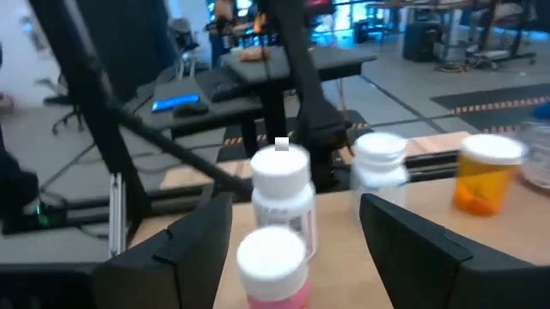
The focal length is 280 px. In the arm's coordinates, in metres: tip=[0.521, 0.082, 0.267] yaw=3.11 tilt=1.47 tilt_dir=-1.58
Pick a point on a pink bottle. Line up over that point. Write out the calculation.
Pink bottle: at (274, 263)
Spot straight below the gripper: below the picture
Offset right in the picture ≈ -0.016 m
Offset up in the picture ≈ 0.017 m
Picture right, in the arm's axes = (cos(yaw), sin(yaw)) = (cos(3.11), sin(3.11)) = (-1.000, 0.032)
Picture up, in the arm's axes = (-sin(yaw), cos(yaw)) = (-0.032, -1.000)
Move = offset right × picture right + offset up × picture up = -0.016 × (-1.000, 0.032) + 0.017 × (-0.032, -1.000) = (0.015, -0.018) m
New position = tip + move = (0.521, 0.082) + (0.015, -0.018) = (0.536, 0.064) m
Length of the move = √(0.015² + (-0.018)²) = 0.023 m
Lined up before the move (within 0.02 m)? 0.023 ≥ 0.02, so no
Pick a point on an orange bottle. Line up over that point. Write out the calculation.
Orange bottle: at (485, 175)
Spot straight below the gripper: below the picture
Offset right in the picture ≈ 0.164 m
Offset up in the picture ≈ 0.117 m
Picture right, in the arm's axes = (cos(yaw), sin(yaw)) = (cos(3.11), sin(3.11)) = (-1.000, 0.032)
Picture up, in the arm's axes = (-sin(yaw), cos(yaw)) = (-0.032, -1.000)
Move = offset right × picture right + offset up × picture up = 0.164 × (-1.000, 0.032) + 0.117 × (-0.032, -1.000) = (-0.168, -0.112) m
New position = tip + move = (0.521, 0.082) + (-0.168, -0.112) = (0.353, -0.030) m
Length of the move = √((-0.168)² + (-0.112)²) = 0.202 m
Lined up before the move (within 0.02 m)? 0.202 ≥ 0.02, so no
